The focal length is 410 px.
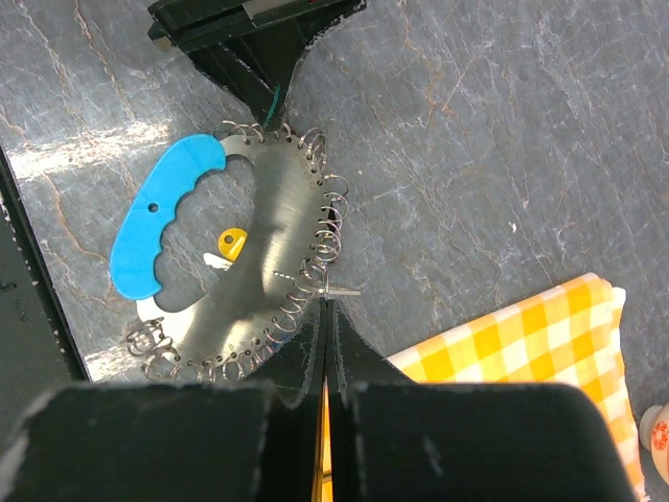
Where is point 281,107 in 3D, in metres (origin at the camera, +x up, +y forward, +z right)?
(0.087, 0.245, -0.031)

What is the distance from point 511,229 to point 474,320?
0.293 ft

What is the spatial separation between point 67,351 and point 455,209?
0.980 feet

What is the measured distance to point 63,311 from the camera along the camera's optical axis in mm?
251

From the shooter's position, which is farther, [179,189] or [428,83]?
[428,83]

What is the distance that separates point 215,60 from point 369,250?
16.9 cm

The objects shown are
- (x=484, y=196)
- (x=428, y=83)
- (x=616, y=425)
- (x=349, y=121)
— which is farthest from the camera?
(x=616, y=425)

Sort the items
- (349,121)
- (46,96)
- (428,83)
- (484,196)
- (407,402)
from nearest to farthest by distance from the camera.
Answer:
(407,402) < (46,96) < (349,121) < (428,83) < (484,196)

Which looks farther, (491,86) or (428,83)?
(491,86)

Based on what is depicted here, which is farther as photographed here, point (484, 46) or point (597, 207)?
point (597, 207)

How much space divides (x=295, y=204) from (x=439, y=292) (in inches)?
5.55

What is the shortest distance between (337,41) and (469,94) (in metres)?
0.123

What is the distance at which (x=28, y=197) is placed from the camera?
241 millimetres

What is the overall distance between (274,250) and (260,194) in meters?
0.041

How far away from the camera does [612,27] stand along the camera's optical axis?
0.400m

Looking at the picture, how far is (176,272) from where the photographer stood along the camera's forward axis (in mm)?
270

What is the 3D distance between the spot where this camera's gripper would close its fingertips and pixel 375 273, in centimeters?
17.3

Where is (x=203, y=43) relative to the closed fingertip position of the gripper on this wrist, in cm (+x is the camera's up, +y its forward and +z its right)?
(12.0, 4.4, -6.0)

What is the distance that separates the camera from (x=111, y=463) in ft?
0.100

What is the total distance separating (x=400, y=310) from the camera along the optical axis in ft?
1.073

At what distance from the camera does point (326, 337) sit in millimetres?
107

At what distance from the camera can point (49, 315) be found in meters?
0.247

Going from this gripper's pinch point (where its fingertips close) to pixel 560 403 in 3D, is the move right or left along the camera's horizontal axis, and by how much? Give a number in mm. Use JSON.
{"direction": "right", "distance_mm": 21}

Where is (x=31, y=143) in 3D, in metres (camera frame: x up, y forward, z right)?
(0.064, 0.241, -0.179)

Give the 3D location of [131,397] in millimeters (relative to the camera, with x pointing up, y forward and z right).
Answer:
(-12, 34, -17)

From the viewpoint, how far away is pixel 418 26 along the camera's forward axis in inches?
12.89

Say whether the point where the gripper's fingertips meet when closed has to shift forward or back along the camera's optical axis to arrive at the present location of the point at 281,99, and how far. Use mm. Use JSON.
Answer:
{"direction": "forward", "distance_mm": 90}
